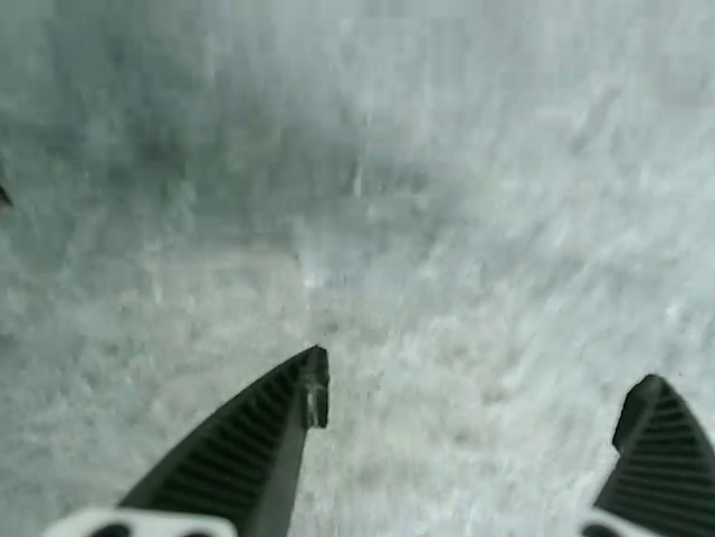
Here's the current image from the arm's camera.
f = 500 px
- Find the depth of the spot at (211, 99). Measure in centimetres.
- The distance between the lens and the spot at (211, 99) is 15.6 cm.
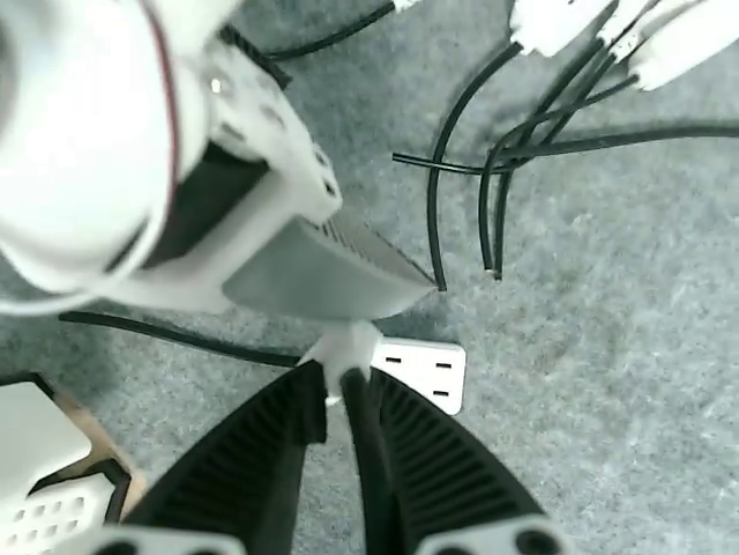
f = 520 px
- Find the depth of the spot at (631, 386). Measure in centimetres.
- The distance between the lens and the spot at (631, 386) is 23.6 cm.
